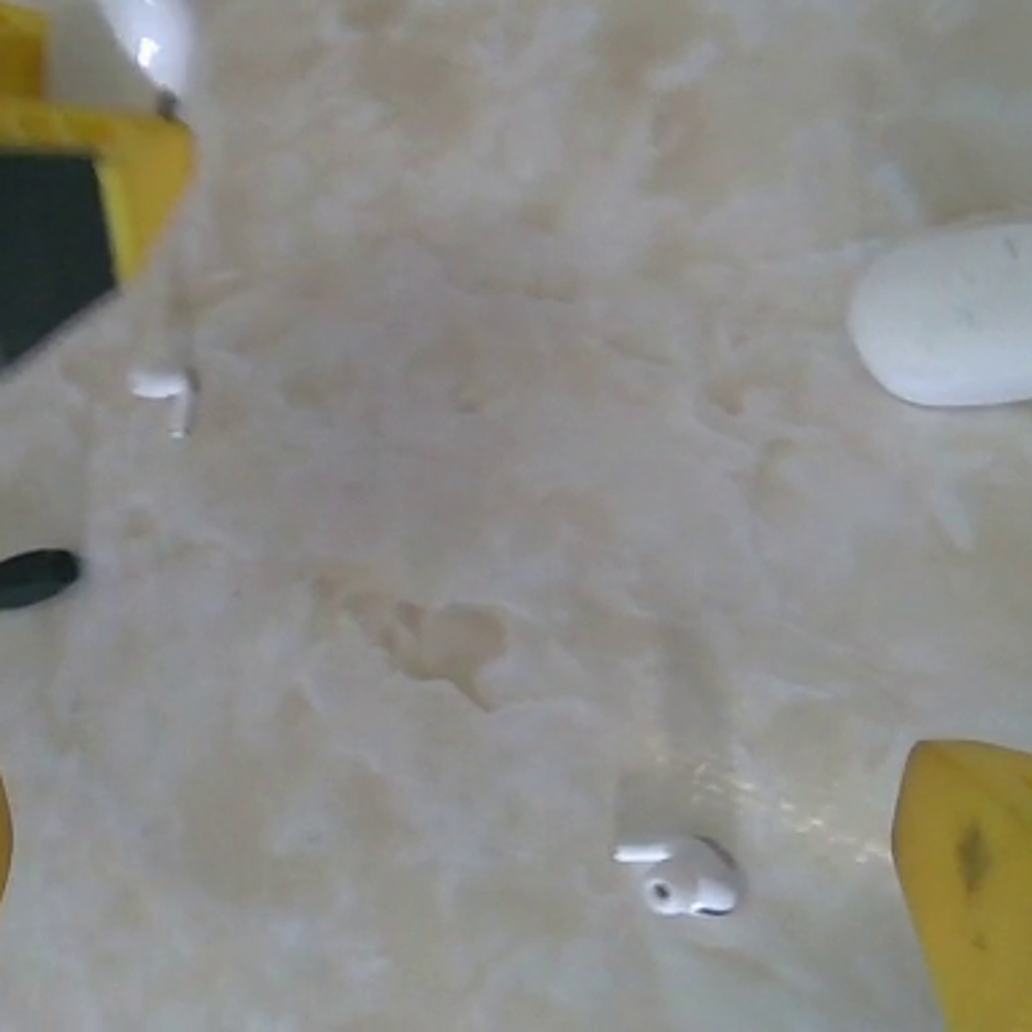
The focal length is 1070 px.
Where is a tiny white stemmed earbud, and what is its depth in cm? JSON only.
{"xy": [676, 879], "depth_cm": 24.7}
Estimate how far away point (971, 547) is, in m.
0.258
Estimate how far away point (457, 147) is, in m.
0.396
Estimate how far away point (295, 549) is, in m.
0.363
